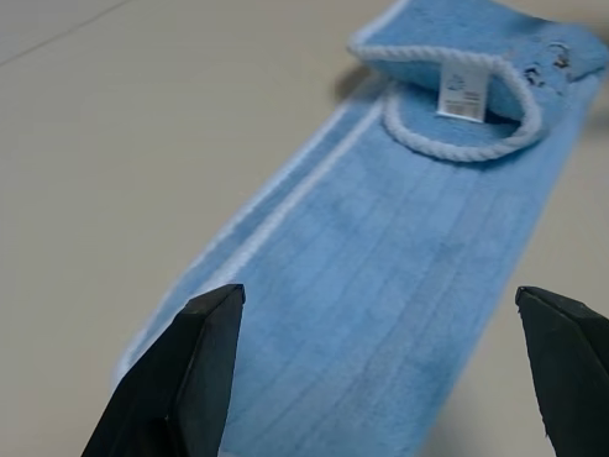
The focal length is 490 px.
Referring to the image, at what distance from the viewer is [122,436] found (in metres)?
0.070

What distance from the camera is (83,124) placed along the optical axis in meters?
0.318

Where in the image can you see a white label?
(461, 89)

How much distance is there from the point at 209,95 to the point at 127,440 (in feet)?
0.957

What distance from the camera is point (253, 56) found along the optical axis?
0.365 metres

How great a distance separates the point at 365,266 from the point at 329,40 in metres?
0.223

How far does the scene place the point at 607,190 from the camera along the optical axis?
26.2 cm

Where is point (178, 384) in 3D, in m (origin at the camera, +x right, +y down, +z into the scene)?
(-0.021, 0.026, 0.080)

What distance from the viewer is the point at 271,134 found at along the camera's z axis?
11.90 inches

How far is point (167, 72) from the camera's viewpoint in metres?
0.355

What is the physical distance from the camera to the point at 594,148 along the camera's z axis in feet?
0.936

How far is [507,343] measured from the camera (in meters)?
0.202

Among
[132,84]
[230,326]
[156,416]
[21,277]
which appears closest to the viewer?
[156,416]

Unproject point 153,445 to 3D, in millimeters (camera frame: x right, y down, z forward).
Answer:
(-23, 34, 75)

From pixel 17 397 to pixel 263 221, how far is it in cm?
12.5

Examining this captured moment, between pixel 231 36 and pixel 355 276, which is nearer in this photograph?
pixel 355 276

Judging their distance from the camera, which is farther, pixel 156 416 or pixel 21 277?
pixel 21 277

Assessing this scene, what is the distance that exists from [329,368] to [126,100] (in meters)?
0.237
